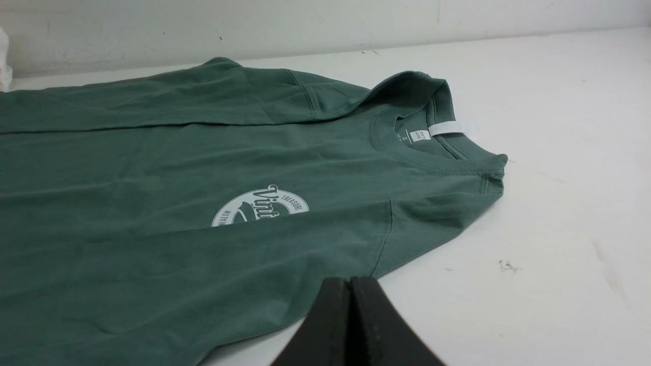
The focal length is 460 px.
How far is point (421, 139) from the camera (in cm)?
52.5
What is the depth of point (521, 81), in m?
0.655
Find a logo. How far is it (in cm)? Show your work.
Pixel: (263, 204)
Endpoints: (219, 210), (298, 196)
Span in pixels = sqrt((298 - 219)**2 + (210 - 196)**2) = 80 px
True span ~ 7.3 cm
Depth = focal length * true span / span in pixels = 460 * 7.3 / 80 = 42.0 cm
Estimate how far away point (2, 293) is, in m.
0.353
